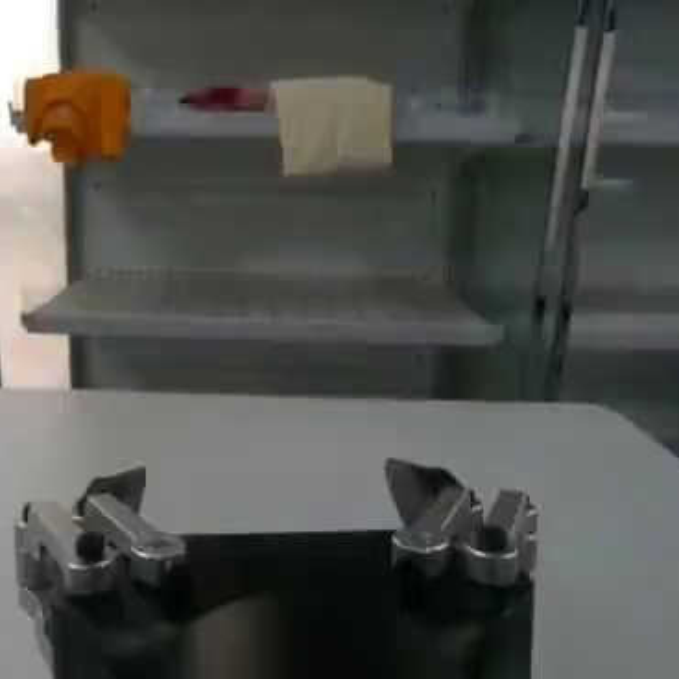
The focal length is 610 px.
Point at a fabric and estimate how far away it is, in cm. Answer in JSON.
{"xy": [333, 109], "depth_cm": 104.4}
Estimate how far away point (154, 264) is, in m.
1.511
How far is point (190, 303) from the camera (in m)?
1.256
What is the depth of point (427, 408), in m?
0.589
